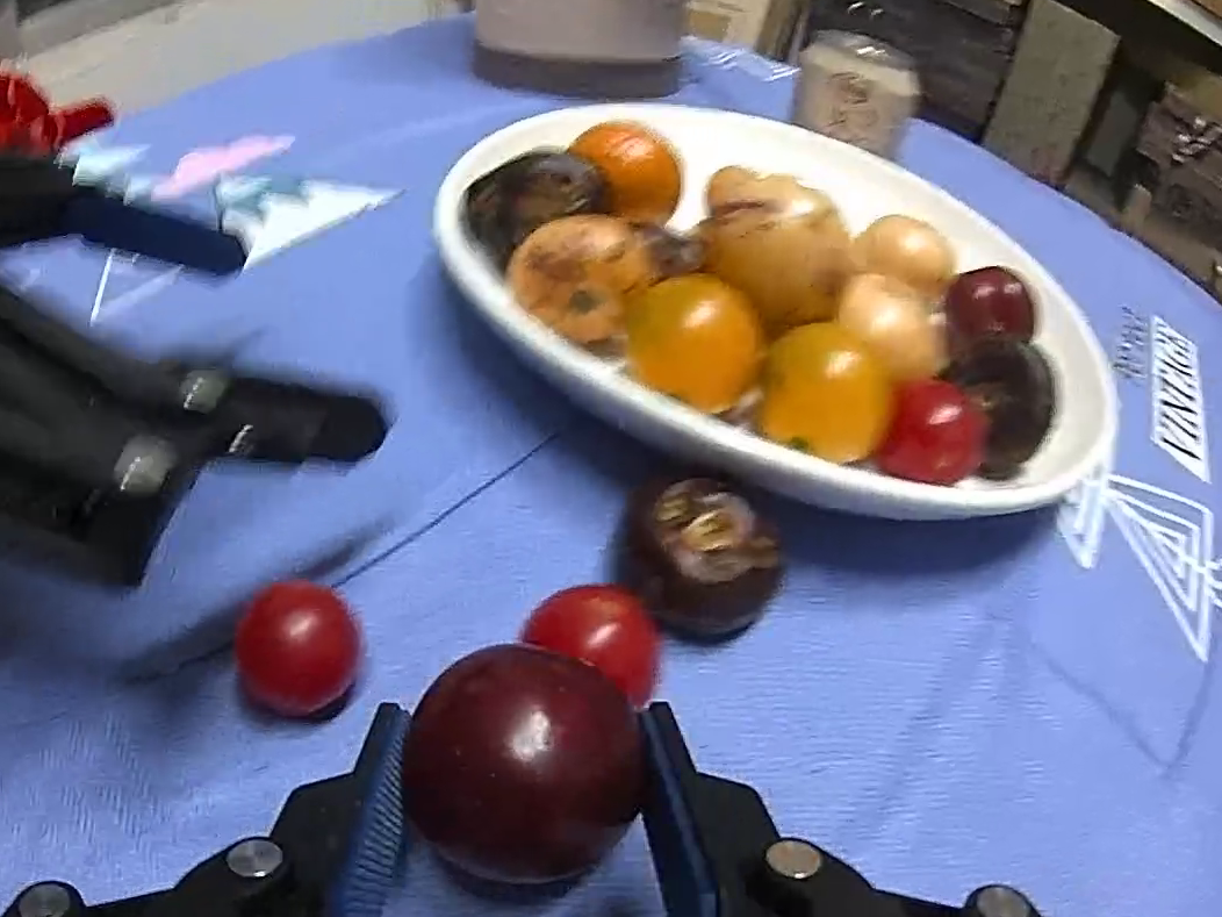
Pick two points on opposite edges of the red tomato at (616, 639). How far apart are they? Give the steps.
True span ~ 2.5 cm
Edge pixels: (547, 600), (657, 662)
Span in the image = sqrt((657 - 547)**2 + (662 - 600)**2) = 126 px
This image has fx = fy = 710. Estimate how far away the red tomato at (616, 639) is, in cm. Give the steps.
Depth = focal length * true span / span in the image = 710 * 2.5 / 126 = 14.1 cm
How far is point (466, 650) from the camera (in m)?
0.160
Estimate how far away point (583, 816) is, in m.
0.098
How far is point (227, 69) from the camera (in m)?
1.061
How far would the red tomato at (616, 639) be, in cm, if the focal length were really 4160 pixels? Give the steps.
Depth = focal length * true span / span in the image = 4160 * 2.5 / 126 = 82.5 cm
